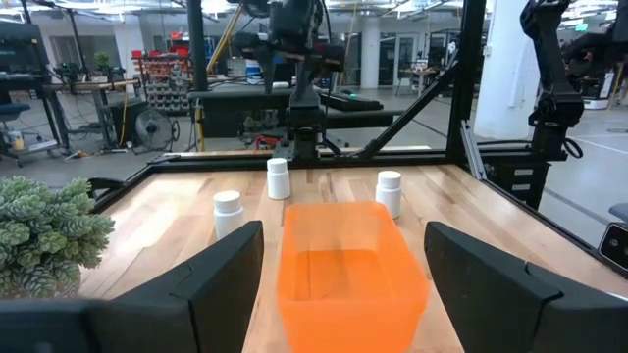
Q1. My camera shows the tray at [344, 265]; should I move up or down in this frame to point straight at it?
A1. Down.

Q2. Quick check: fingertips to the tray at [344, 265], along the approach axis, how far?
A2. About 24.4 centimeters.

